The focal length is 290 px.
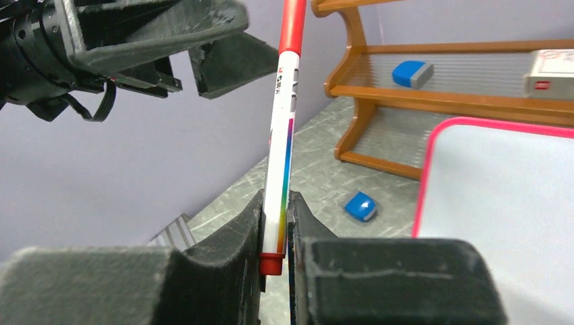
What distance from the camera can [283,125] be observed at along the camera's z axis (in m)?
0.13

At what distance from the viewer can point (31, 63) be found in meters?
0.19

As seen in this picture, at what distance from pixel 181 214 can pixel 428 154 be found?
60.4cm

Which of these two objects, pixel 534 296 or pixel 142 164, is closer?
pixel 534 296

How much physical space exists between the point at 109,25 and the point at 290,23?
92 mm

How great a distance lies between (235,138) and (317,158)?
0.20m

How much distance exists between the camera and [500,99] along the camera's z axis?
14.70 inches

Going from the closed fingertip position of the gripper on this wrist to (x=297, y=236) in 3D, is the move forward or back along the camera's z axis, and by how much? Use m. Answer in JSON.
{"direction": "back", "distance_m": 0.061}

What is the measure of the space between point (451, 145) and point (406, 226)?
0.860 ft

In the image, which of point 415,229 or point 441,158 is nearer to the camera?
point 441,158

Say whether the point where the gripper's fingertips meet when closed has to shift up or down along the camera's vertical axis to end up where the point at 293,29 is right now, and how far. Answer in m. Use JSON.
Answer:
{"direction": "up", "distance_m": 0.084}

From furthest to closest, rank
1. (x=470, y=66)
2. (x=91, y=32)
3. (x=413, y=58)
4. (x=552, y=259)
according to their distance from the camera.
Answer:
1. (x=413, y=58)
2. (x=470, y=66)
3. (x=552, y=259)
4. (x=91, y=32)

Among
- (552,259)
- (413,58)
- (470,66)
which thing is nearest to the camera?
(552,259)

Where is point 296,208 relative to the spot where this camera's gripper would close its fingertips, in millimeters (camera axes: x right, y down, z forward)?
(7, 0, -34)

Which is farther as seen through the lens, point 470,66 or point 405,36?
point 405,36

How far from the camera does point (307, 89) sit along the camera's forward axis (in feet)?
2.46

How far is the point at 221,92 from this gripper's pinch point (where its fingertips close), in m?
0.13

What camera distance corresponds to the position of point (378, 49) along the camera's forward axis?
56.5 cm

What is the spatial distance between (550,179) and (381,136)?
0.43 metres

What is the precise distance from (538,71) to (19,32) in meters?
0.49

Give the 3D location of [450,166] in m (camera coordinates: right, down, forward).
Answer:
(0.137, 0.004, 0.253)

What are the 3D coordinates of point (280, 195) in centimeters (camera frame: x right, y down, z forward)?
(-0.5, 1.3, 11.5)

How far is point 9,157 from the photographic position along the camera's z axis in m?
0.48

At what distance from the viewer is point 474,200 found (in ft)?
0.81

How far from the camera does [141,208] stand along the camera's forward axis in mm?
646

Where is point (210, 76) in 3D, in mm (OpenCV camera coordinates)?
(-66, -68, 237)

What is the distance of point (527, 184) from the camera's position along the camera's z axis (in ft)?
0.71
